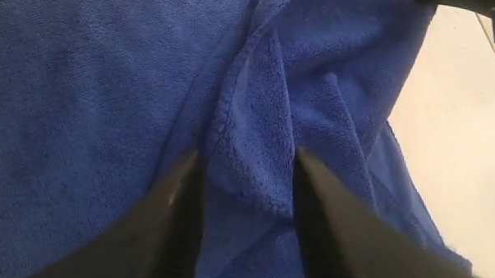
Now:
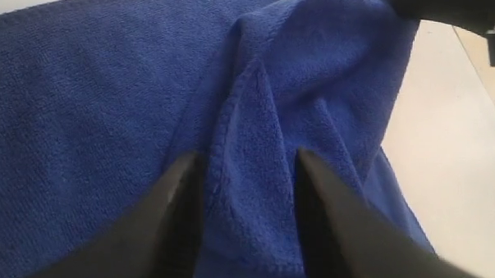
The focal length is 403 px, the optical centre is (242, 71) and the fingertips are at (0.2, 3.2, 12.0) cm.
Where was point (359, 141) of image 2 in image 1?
[366, 114]
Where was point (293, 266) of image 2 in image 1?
[287, 208]
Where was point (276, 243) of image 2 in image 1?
[273, 186]
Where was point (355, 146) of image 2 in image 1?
[361, 118]
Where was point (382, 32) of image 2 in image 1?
[397, 15]
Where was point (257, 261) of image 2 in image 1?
[254, 197]
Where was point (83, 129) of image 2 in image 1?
[112, 71]
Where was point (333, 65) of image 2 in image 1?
[346, 42]
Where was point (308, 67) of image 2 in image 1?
[321, 41]
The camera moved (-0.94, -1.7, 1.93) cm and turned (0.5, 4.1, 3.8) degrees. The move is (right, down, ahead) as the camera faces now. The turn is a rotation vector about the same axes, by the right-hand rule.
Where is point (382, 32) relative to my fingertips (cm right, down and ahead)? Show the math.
Match in image 1: (397, 15)
Lens distortion: small
With the camera's turn undone = (397, 15) rotated by (-0.5, -4.1, -3.8) degrees = (361, 11)
Disparity in x = 361 - 382 = -21 px
Pixels from centre = 361 - 242 = 119 px
Depth = (focal length · move right - pixels from centre · move ahead) / disparity = (403 · (-0.94) - 119 · 1.93) / (-21) = (-378.82 - 229.67) / (-21) = -608.49 / (-21) = 29.0 cm
Right of the camera = (x - centre x) · depth / focal length = (382 - 242) · 29.0 / 403 = 10.1 cm
Down from the camera = (y - centre y) · depth / focal length = (32 - 71) · 29.0 / 403 = -2.8 cm
Offset = (right, down, depth) - fingertips = (10.1, -2.8, 29.0) - (0.2, 3.2, 12.0) = (9.9, -6.0, 17.0) cm
Between the fingers? no
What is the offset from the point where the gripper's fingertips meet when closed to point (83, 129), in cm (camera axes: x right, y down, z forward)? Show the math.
Match in image 1: (112, 71)
Lens distortion: small
With the camera's turn undone = (112, 71) rotated by (-0.5, -4.1, -3.8) degrees = (80, 84)
Disparity in y = 84 - 129 = -45 px
Pixels from centre = 84 - 71 = 13 px
Depth = (focal length · move down - pixels from centre · move ahead) / disparity = (403 · (-1.7) - 13 · 1.93) / (-45) = (-685.1 - 25.09) / (-45) = -710.19 / (-45) = 15.8 cm
Right of the camera = (x - centre x) · depth / focal length = (83 - 242) · 15.8 / 403 = -6.2 cm
Down from the camera = (y - centre y) · depth / focal length = (129 - 71) · 15.8 / 403 = 2.3 cm
Offset = (right, down, depth) - fingertips = (-6.2, 2.3, 15.8) - (0.2, 3.2, 12.0) = (-6.4, -0.9, 3.8) cm
Between the fingers? no
